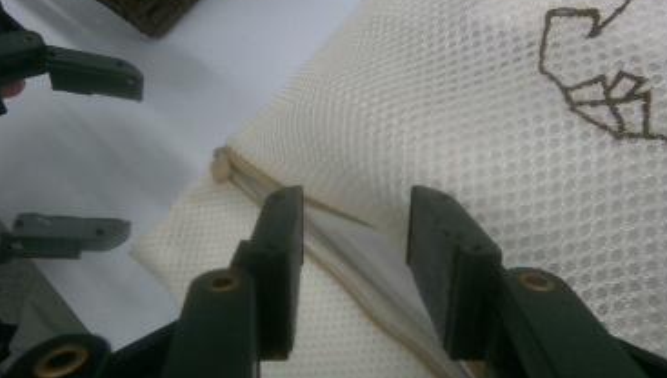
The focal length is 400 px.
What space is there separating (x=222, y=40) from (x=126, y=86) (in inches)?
3.19

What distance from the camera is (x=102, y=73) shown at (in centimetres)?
19.2

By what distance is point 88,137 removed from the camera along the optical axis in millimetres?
254

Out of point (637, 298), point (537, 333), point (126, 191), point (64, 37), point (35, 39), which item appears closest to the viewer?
point (537, 333)

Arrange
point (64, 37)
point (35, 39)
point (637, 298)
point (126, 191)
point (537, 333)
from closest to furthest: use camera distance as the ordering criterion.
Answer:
point (537, 333) → point (637, 298) → point (35, 39) → point (126, 191) → point (64, 37)

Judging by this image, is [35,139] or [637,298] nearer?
[637,298]

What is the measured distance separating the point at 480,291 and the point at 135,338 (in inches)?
7.95

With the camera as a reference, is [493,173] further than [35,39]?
No

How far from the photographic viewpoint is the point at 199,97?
248 mm

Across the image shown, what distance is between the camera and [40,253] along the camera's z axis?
172mm

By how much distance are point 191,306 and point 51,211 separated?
23.9 cm

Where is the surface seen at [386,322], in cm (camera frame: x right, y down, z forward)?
(2.4, 6.0, 17.8)

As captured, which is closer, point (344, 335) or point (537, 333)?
point (537, 333)

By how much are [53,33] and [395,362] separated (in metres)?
0.325

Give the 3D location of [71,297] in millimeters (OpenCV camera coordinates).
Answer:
(-152, 63, 223)

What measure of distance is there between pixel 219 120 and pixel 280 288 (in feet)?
0.614

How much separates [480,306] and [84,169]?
0.259 m

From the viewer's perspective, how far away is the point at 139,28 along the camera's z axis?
25.4 centimetres

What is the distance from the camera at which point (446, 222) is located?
81mm

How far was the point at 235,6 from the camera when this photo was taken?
0.264 m

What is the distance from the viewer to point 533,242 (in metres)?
0.095

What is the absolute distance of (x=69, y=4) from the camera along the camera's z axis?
0.293m

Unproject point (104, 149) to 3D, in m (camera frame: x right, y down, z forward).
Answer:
(-0.148, -0.025, 0.249)
